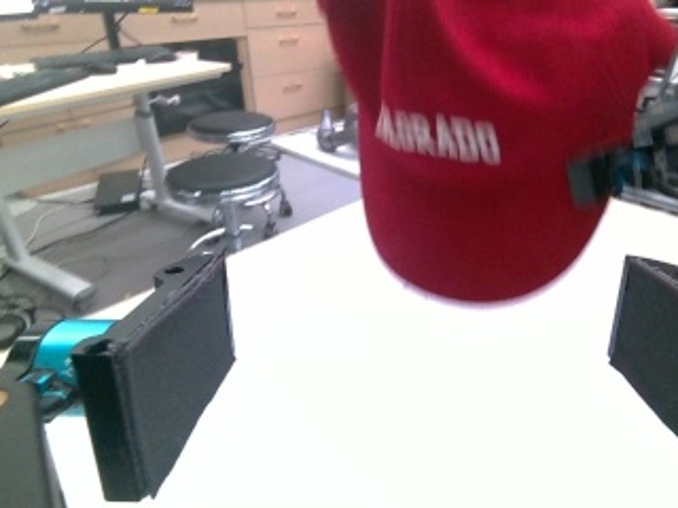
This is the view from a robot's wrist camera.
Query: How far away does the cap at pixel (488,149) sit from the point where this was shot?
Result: 0.7 ft
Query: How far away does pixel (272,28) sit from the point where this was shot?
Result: 9.1 ft
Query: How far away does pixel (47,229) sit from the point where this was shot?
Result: 6.6 ft
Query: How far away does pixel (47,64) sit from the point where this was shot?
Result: 5.0 ft
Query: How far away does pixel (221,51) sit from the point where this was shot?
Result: 8.6 ft
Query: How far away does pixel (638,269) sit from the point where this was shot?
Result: 0.3 ft
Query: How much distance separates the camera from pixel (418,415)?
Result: 1.0 ft
